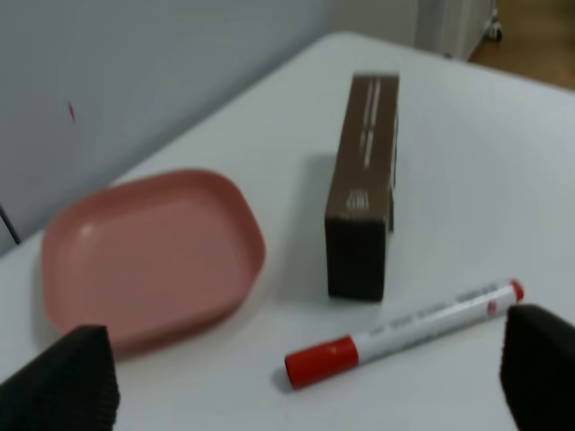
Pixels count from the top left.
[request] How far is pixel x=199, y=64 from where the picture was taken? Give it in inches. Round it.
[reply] The camera is 22 inches from pixel x=199, y=64.
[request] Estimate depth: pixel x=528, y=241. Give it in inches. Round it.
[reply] 16 inches, roughly.
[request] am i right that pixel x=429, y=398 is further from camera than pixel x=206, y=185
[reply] nope
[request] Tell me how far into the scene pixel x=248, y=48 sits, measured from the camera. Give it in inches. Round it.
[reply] It's about 24 inches away.
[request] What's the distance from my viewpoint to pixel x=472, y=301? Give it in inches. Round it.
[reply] Close to 14 inches.
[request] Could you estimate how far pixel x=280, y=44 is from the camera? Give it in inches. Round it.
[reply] I'd say 26 inches.
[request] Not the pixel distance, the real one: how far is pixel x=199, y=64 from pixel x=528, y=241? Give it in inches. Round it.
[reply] Straight line: 14 inches.
